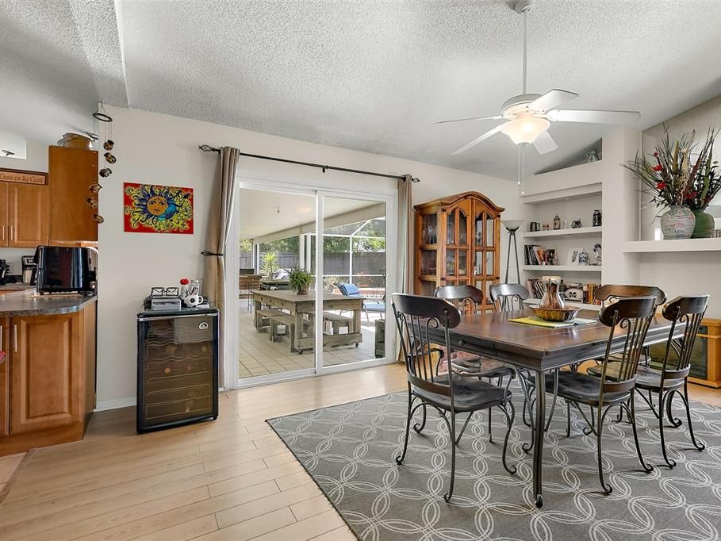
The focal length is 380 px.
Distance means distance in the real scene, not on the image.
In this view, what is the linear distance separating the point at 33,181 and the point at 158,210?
8.86 ft

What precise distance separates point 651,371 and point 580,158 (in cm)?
344

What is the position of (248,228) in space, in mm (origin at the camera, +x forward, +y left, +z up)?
(3744, 1080, 412)

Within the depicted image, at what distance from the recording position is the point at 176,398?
111 inches

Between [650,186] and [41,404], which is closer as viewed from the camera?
[41,404]

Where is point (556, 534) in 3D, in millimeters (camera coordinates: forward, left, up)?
(1656, -856, -1150)

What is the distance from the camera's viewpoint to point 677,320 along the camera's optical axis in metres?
2.22

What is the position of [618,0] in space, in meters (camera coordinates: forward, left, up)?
(2.55, -1.74, 1.82)

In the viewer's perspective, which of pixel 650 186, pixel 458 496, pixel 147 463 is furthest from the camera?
pixel 650 186

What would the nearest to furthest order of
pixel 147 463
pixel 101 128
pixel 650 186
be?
pixel 147 463 < pixel 101 128 < pixel 650 186

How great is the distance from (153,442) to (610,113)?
352cm

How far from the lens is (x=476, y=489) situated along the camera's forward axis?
2.00 metres

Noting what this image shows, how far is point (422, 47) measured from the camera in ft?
9.35

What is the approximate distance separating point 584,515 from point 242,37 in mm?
3406

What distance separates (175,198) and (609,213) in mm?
4703

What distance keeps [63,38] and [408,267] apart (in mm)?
3431

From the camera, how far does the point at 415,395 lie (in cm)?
226

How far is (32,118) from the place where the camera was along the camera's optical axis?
3839 millimetres

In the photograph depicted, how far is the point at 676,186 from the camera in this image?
3.83 m

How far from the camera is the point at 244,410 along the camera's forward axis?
3.14 meters

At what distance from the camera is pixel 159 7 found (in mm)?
2336

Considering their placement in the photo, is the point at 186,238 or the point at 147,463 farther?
the point at 186,238

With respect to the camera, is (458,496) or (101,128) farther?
(101,128)
